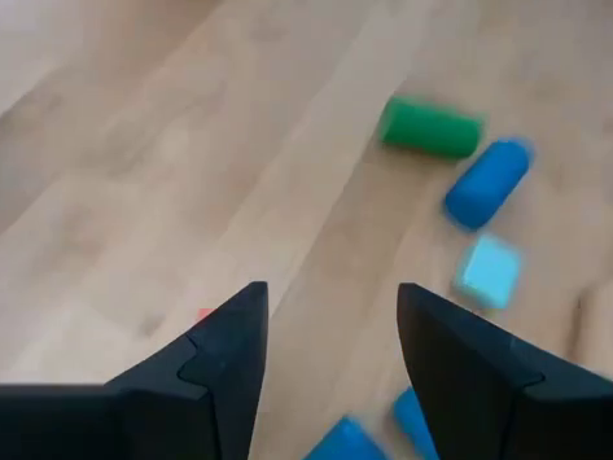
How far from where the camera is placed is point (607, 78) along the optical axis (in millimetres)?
370

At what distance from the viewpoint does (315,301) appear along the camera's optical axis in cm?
23.3

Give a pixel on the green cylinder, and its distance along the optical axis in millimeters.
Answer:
(430, 130), 269 millimeters

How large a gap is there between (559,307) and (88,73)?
329 millimetres

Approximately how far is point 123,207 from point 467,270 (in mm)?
197

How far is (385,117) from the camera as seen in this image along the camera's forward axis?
0.281 metres

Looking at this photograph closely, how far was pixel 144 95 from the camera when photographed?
25.7 cm

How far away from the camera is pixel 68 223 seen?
0.712 feet

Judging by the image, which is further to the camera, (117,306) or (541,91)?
(541,91)

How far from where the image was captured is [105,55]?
10.28 inches

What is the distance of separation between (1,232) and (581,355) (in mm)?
335

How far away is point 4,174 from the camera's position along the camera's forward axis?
218mm

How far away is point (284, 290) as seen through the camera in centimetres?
23.1

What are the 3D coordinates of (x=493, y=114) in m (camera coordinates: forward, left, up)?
(0.321, -0.140, 0.087)

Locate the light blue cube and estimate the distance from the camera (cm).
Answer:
(489, 271), 24.6 cm

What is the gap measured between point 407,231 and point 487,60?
179mm

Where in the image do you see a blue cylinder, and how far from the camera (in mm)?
(487, 184), 257 mm

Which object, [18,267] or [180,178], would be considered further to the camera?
[180,178]

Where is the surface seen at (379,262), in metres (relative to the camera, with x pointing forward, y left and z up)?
(0.251, -0.043, -0.019)

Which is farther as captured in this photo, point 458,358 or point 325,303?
point 325,303
